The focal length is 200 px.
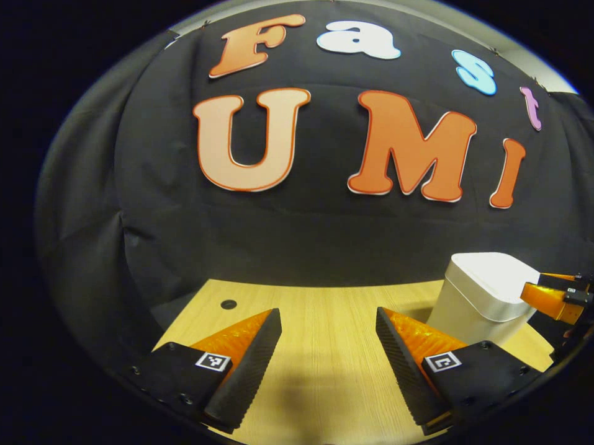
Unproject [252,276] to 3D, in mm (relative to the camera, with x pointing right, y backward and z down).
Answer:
(-152, -623, 198)

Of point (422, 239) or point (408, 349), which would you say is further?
point (422, 239)

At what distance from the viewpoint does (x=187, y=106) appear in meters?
0.41

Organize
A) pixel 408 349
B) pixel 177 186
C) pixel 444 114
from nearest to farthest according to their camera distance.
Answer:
1. pixel 408 349
2. pixel 444 114
3. pixel 177 186

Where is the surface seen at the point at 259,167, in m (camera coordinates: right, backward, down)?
(-0.096, -0.467, -0.152)

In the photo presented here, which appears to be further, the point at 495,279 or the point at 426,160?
the point at 426,160

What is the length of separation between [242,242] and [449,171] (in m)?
0.65

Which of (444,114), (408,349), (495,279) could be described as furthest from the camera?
(444,114)

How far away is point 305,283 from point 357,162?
1.443 ft

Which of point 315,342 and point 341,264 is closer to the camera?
point 315,342

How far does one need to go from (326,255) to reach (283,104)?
0.48m

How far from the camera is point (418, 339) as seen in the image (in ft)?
0.26

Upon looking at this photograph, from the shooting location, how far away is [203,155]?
18.16 inches

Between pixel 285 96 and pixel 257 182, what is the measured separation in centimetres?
25.4

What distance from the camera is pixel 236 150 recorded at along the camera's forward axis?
1.482 feet

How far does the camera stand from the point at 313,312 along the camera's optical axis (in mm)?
519

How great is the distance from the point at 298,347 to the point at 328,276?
27.3cm

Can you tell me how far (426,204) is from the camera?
0.47 metres

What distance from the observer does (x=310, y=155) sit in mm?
444

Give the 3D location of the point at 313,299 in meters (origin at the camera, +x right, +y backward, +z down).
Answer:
(0.045, -0.574, 0.273)

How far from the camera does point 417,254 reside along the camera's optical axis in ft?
1.77

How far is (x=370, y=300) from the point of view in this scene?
551 millimetres

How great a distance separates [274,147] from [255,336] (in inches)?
17.36
